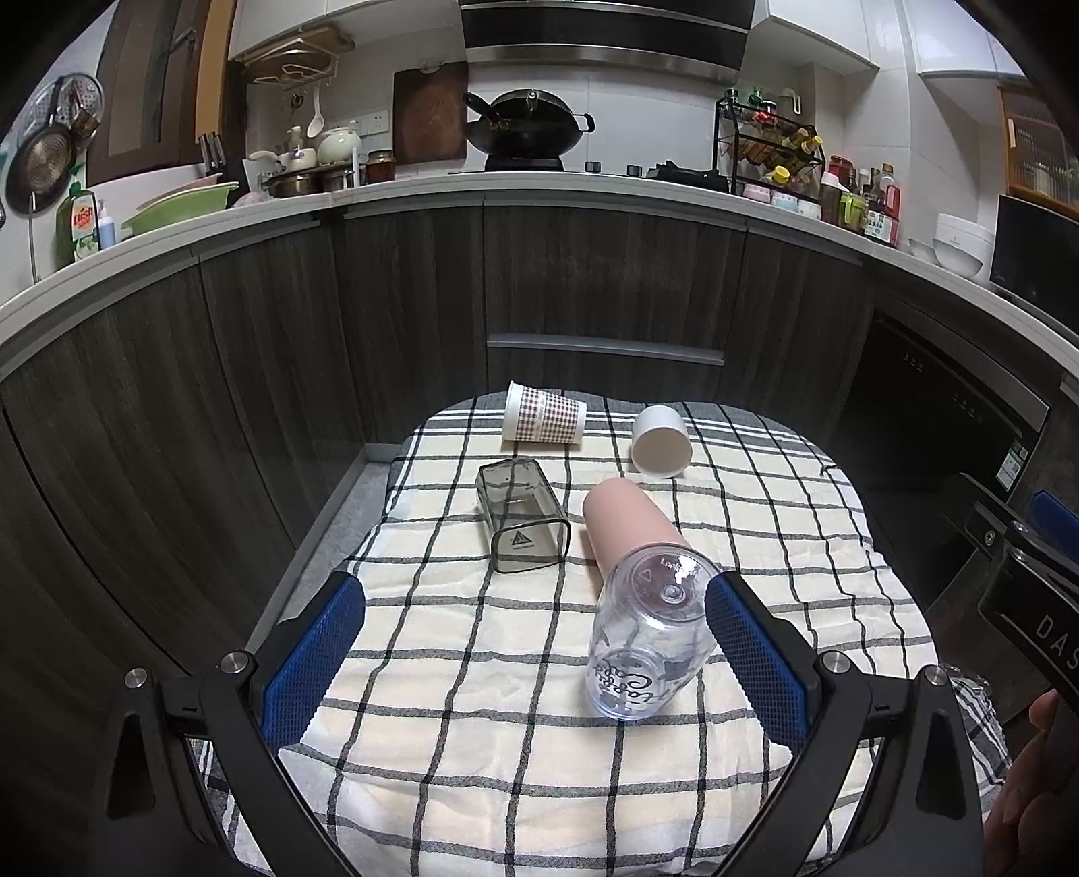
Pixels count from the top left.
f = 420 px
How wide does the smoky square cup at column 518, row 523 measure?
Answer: 0.064 meters.
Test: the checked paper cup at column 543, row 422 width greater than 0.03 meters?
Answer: Yes.
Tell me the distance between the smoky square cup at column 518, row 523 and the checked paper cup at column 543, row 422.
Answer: 0.182 meters.
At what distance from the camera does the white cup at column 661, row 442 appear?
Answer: 0.435 meters.
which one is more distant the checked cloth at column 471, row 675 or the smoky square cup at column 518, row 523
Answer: The smoky square cup.
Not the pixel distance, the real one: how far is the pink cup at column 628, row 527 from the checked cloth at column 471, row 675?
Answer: 0.162 meters.
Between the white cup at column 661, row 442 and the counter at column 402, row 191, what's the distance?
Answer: 0.781 meters.
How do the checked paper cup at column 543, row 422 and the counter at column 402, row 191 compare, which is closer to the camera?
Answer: The checked paper cup.
